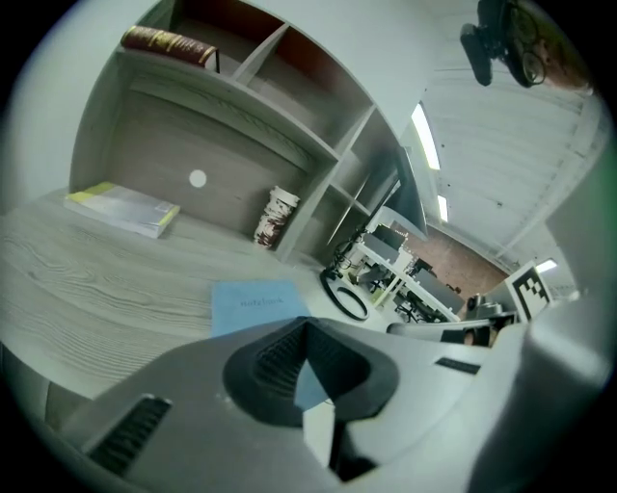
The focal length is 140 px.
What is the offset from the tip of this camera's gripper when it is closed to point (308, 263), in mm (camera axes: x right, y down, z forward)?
(-1, 8, 429)

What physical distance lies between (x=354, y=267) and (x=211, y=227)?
3018 mm

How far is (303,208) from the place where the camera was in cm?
41.3

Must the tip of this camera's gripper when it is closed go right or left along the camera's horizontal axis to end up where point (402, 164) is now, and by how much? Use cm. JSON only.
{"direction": "right", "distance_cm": 28.2}

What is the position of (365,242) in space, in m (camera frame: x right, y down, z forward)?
(1.155, -0.094, 2.702)

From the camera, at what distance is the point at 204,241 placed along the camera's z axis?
30.7cm

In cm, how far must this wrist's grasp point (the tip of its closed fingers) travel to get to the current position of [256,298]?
17.5

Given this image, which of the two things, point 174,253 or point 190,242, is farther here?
point 190,242

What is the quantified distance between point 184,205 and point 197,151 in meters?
0.158

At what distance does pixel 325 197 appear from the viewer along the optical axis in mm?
545

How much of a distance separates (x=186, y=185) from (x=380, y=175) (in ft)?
2.213

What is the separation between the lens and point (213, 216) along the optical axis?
1.320 ft

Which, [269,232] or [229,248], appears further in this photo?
[269,232]

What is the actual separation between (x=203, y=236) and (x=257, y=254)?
150 millimetres

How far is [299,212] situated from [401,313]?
11.311ft

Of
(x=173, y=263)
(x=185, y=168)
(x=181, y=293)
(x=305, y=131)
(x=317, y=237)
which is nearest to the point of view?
(x=181, y=293)

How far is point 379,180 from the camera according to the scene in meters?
0.516

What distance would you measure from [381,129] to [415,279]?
2.239 meters

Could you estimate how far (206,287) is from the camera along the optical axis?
0.206m

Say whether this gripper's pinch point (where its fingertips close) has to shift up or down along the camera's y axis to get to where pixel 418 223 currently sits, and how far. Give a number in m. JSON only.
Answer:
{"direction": "up", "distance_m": 0.108}

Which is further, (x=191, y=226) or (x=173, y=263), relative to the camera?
(x=191, y=226)

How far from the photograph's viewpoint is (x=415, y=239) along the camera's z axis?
158.11 inches

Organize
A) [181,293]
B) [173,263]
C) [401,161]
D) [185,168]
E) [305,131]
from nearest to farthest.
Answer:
[181,293], [173,263], [305,131], [185,168], [401,161]

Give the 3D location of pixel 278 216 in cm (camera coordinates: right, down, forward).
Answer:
(-8.0, -8.8, 40.6)

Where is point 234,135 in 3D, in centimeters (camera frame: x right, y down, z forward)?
(-19.4, -30.5, 31.5)

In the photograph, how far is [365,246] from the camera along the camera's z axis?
266.4cm

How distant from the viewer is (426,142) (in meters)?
1.324
